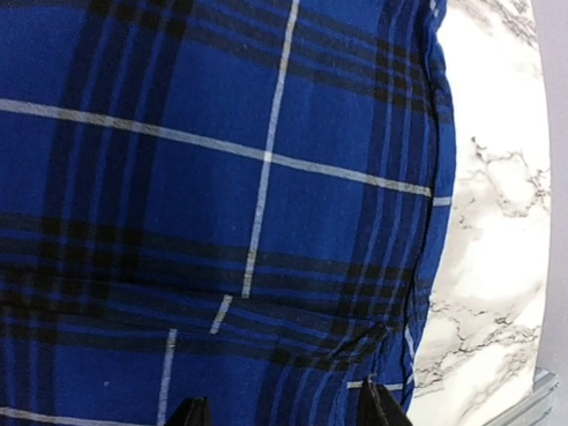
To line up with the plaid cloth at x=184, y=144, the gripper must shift left.
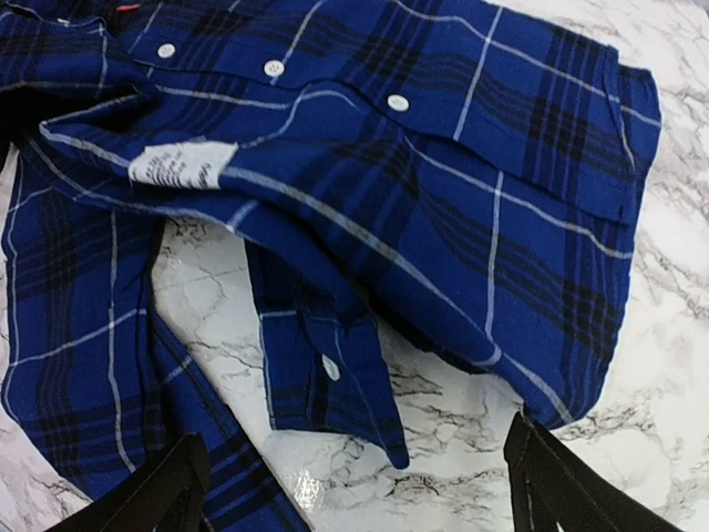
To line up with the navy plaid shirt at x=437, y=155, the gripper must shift right.
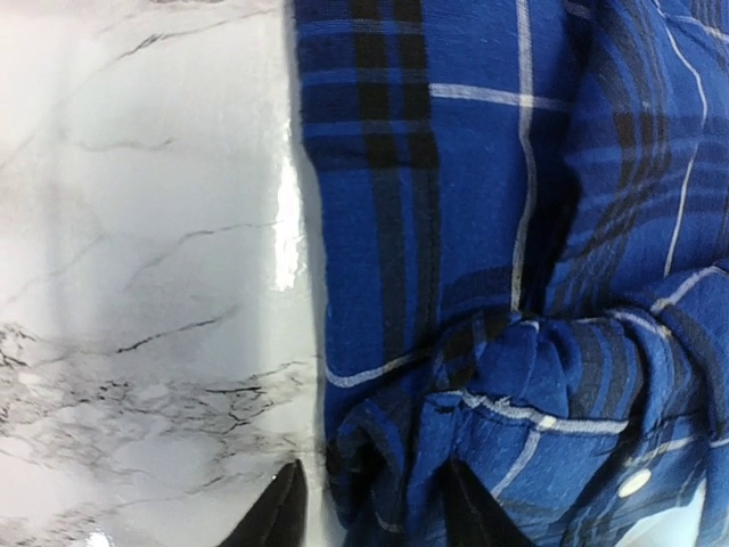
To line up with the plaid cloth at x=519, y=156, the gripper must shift right.
